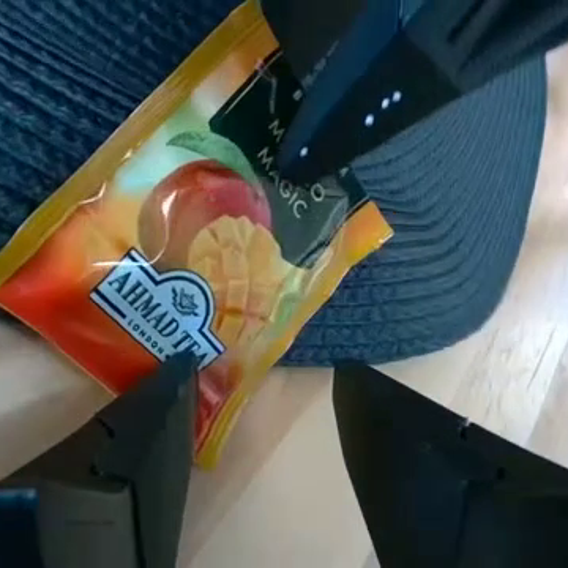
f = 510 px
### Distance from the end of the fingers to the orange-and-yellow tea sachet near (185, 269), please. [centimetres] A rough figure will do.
Distance from the claw tips to the orange-and-yellow tea sachet near (185, 269) is estimated at 3 cm.

